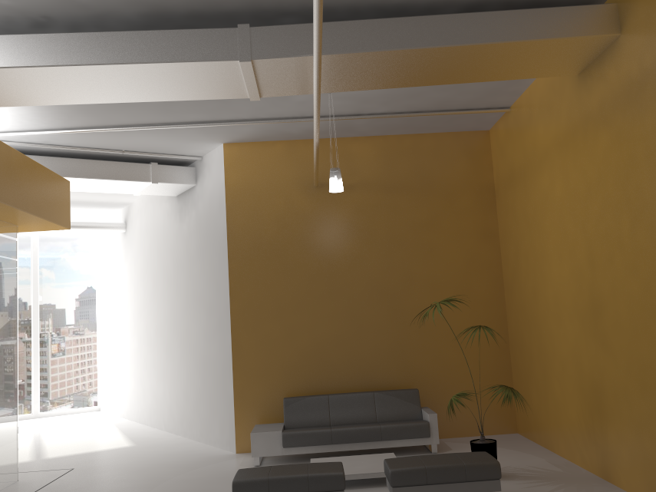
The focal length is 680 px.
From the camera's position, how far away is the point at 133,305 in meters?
14.2

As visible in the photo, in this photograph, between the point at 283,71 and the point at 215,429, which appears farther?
the point at 215,429

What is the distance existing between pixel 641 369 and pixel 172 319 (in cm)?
824

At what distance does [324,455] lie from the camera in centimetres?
911

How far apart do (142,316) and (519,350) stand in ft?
24.9

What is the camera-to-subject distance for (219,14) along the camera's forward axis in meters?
6.01

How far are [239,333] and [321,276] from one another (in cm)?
143

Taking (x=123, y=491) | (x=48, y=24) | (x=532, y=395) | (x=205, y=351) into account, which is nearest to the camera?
(x=48, y=24)

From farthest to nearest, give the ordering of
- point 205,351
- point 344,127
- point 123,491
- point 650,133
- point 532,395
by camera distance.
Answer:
point 205,351
point 344,127
point 532,395
point 123,491
point 650,133

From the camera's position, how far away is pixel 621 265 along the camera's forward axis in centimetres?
618

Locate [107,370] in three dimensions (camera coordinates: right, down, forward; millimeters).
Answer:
(-5095, 2875, 15912)

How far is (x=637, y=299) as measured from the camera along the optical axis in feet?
19.4

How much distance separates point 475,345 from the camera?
9923mm

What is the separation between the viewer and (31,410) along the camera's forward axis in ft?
51.7

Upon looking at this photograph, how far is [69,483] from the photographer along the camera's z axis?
846cm

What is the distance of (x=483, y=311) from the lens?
9.98m

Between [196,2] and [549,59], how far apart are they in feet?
10.8

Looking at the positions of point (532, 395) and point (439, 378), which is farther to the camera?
point (439, 378)

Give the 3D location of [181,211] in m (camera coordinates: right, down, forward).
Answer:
(-2.51, -0.59, 11.73)

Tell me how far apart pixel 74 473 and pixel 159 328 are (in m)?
3.94

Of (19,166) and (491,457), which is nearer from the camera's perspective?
(491,457)

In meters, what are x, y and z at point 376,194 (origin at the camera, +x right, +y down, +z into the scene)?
(0.72, -0.77, 10.15)

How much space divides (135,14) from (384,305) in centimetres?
555
